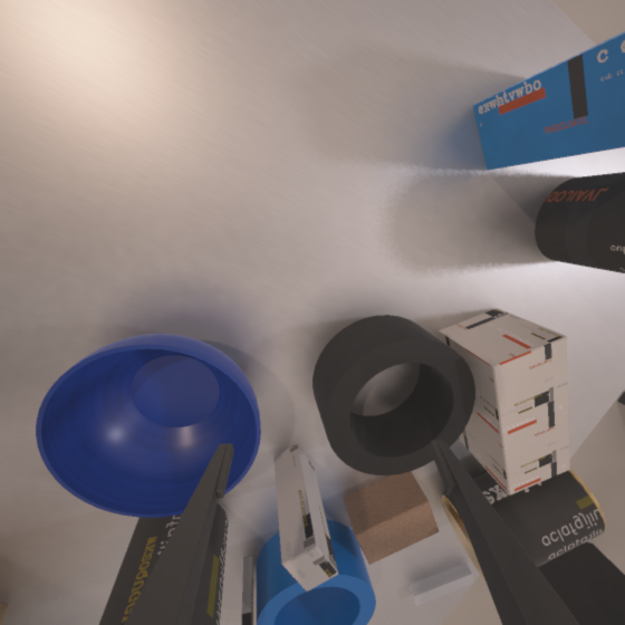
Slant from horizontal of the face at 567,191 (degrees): 89
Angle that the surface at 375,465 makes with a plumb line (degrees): 90
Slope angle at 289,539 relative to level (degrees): 90
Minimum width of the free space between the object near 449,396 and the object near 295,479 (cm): 3.4
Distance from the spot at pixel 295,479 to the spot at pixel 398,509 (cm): 10.2
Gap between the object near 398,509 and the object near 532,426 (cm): 5.5
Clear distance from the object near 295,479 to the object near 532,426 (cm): 13.7
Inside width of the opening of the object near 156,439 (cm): 11.5
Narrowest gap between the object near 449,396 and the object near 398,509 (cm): 5.4
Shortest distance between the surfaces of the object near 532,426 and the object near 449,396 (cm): 0.5
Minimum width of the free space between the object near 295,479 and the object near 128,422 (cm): 3.9
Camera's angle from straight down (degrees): 21
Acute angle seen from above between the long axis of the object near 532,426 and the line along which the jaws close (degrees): 72
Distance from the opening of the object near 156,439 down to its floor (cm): 4.9
